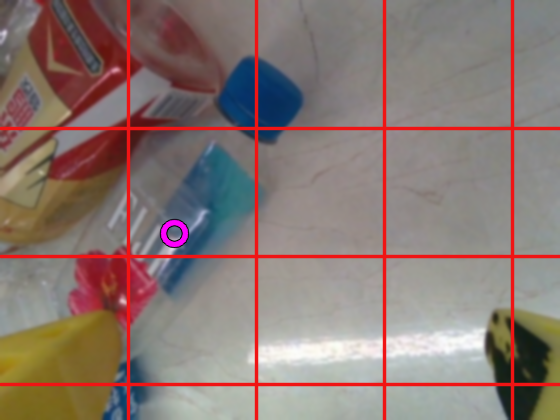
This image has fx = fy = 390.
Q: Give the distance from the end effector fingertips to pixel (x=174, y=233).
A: 7.9 cm
